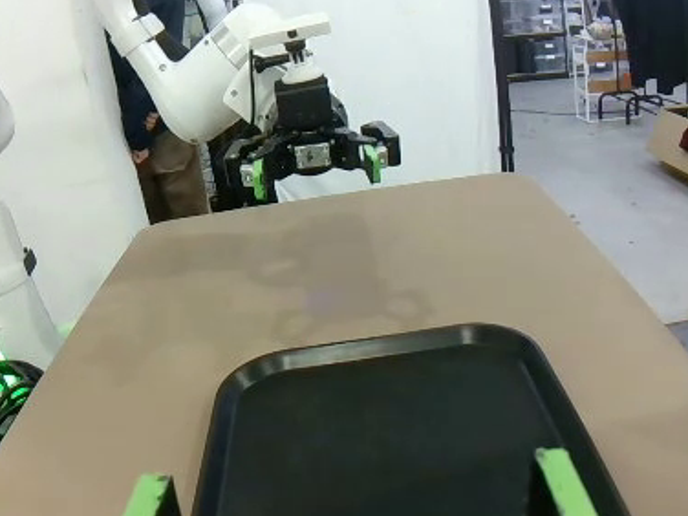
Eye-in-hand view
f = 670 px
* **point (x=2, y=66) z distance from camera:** 170cm.
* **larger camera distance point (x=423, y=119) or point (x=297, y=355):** Point (x=423, y=119).
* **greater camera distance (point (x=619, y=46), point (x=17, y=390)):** Point (x=619, y=46).
